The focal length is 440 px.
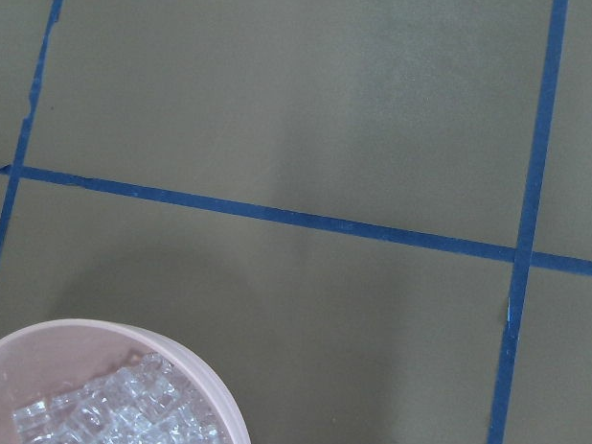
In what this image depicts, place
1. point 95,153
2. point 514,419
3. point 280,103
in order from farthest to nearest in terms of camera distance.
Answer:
point 95,153 > point 280,103 > point 514,419

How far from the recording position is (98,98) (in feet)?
1.214

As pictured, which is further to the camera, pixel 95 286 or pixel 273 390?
pixel 95 286

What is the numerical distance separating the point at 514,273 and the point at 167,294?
253 millimetres

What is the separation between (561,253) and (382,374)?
147mm

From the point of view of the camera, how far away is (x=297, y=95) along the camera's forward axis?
340 millimetres

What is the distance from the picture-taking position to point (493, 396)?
295mm

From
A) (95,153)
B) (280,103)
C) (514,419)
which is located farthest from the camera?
(95,153)

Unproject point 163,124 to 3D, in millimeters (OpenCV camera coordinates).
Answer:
(-107, -79, 357)

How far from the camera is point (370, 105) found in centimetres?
32.9

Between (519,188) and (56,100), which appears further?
(56,100)

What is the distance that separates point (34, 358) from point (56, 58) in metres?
0.251

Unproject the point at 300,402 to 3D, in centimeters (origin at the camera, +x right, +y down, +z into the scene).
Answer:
(0.3, 12.9, 31.7)

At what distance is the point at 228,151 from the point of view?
0.345 m

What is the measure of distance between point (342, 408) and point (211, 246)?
0.151 metres

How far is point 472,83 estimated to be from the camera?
1.040 feet

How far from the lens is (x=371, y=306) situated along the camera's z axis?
315 mm

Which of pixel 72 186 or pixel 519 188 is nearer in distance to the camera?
pixel 519 188

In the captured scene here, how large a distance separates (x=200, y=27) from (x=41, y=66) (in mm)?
146

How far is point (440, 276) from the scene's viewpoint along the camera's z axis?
0.308 meters

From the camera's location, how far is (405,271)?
0.313 metres

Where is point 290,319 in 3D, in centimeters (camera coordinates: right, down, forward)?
(-0.4, 7.1, 32.4)

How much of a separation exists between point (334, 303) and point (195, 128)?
0.571 ft
